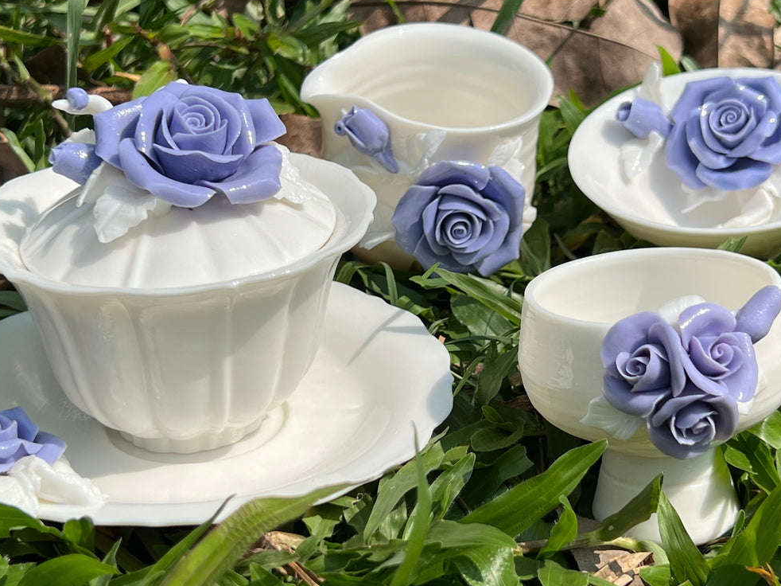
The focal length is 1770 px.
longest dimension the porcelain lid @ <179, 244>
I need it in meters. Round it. 0.07 metres.
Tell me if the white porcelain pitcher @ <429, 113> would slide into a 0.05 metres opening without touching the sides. No.
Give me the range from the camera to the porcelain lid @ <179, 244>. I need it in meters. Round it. 0.42 metres.
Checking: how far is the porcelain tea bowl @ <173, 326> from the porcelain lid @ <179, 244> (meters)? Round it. 0.02 metres.
